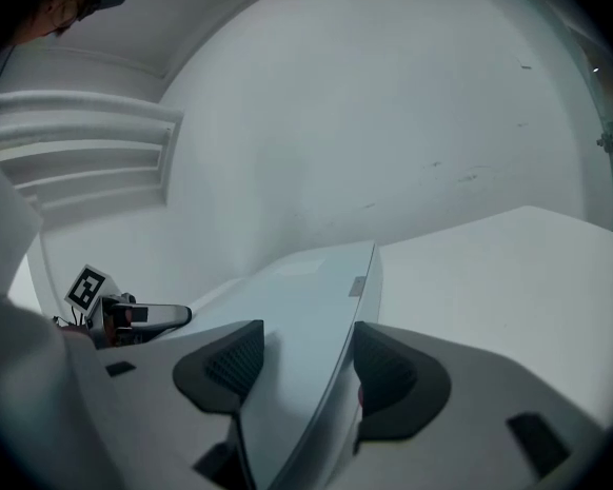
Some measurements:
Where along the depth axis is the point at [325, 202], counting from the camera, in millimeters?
590 mm
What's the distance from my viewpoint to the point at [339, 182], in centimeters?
54.9 cm
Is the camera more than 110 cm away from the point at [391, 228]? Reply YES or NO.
NO
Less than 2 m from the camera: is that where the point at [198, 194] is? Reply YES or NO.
YES
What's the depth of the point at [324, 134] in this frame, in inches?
20.1 in
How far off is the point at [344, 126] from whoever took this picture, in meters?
0.478 m
